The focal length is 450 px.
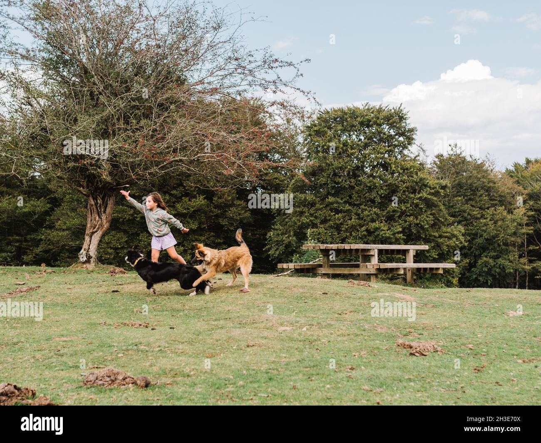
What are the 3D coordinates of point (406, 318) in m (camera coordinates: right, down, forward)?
(2.68, 1.90, 8.91)

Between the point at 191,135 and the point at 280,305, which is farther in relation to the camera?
the point at 191,135

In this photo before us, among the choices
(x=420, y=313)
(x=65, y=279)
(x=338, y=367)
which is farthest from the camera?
(x=65, y=279)

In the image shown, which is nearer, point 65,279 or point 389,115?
point 65,279

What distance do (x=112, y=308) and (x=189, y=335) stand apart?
3041mm

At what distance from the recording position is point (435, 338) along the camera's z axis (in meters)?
7.37

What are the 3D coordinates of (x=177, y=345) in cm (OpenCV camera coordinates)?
(-134, 178, 653)

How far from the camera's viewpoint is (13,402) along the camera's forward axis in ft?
13.6

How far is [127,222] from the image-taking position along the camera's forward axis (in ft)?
88.2

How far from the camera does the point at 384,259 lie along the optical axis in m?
24.1

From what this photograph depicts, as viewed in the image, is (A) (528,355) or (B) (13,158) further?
(B) (13,158)

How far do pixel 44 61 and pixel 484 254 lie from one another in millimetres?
32084

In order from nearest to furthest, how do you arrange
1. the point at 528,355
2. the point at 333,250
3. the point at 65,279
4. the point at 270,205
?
the point at 528,355 → the point at 65,279 → the point at 333,250 → the point at 270,205

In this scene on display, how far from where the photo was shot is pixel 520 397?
4676 mm

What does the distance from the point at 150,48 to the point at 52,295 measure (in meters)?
8.84

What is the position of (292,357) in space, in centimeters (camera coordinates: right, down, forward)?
(29, 180, 600)

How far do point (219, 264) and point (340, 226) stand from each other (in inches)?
565

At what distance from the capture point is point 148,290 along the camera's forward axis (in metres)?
11.0

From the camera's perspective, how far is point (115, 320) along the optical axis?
8266mm

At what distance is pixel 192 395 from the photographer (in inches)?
176

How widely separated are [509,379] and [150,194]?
8289 millimetres

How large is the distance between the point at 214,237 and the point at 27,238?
12932 mm

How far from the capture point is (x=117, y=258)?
87.2 ft
